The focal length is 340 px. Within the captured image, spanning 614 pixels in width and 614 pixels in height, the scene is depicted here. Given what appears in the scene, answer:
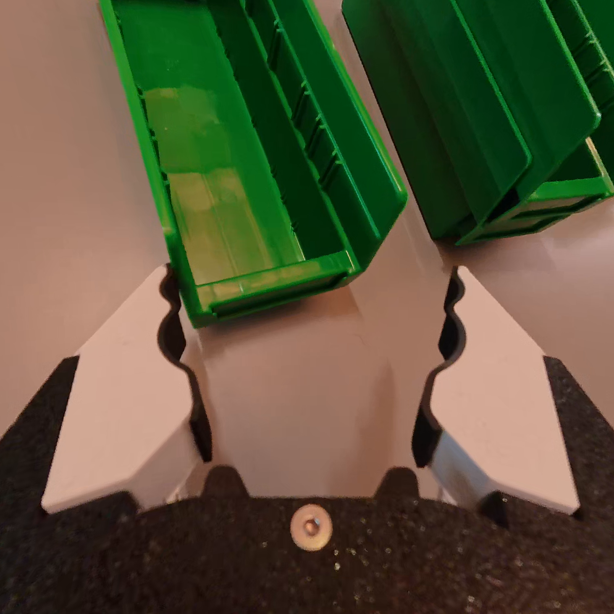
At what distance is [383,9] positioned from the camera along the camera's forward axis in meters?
0.27

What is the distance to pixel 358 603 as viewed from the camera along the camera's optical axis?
1.74 inches

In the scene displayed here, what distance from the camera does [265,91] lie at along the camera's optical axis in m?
0.23

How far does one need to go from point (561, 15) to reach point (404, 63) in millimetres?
110

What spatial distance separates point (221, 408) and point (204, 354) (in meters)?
0.03

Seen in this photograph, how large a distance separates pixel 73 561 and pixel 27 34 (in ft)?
1.08

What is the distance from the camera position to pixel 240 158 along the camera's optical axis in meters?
0.25

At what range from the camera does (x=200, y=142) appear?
0.24 meters

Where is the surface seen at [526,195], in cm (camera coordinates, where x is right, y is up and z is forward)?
(12.8, 6.5, 19.1)

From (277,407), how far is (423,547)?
164 mm

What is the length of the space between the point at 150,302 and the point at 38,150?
7.31 inches

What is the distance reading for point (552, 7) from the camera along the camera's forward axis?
0.772ft

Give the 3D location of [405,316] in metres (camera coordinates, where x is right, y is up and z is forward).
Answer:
(0.074, -0.007, 0.250)

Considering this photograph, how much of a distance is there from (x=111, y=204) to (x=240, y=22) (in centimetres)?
15.6

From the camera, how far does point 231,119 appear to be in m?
0.26

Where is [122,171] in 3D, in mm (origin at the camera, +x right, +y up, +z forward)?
(-121, 90, 222)

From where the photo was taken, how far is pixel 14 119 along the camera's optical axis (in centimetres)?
21.2

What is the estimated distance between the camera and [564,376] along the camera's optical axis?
8.0 centimetres
